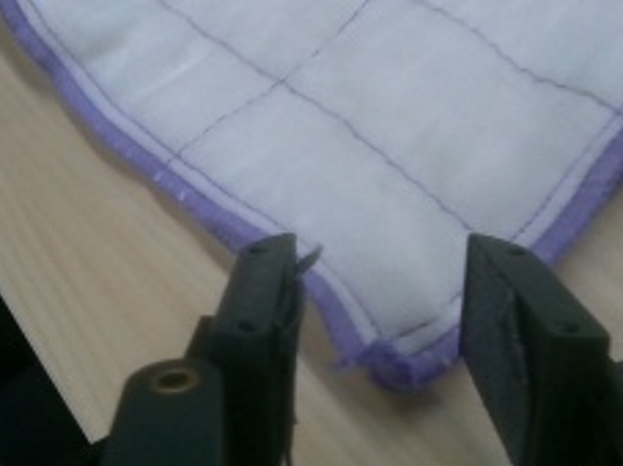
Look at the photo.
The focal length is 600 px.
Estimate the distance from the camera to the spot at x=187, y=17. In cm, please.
20.1
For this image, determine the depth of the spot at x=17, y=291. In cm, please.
16.1
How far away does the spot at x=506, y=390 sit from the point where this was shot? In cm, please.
8.2
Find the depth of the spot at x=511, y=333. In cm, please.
8.0
